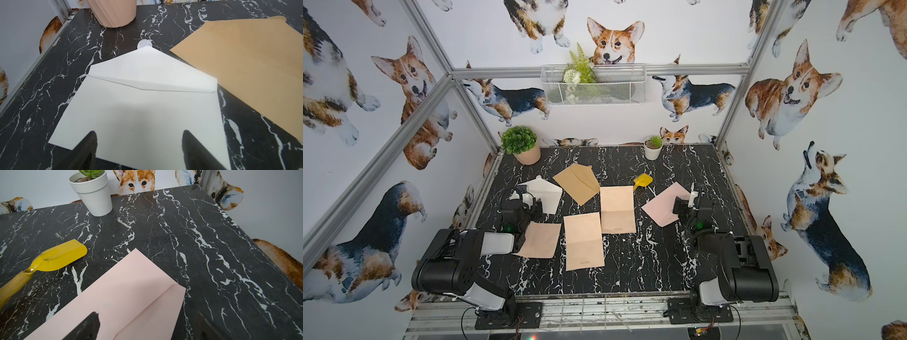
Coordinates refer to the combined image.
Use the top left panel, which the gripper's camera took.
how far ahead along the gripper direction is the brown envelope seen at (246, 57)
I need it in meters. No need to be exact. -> 0.13 meters
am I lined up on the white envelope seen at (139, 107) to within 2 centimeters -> No
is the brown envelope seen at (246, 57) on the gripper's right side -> Yes
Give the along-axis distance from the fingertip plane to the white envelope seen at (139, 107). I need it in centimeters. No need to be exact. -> 7 centimeters
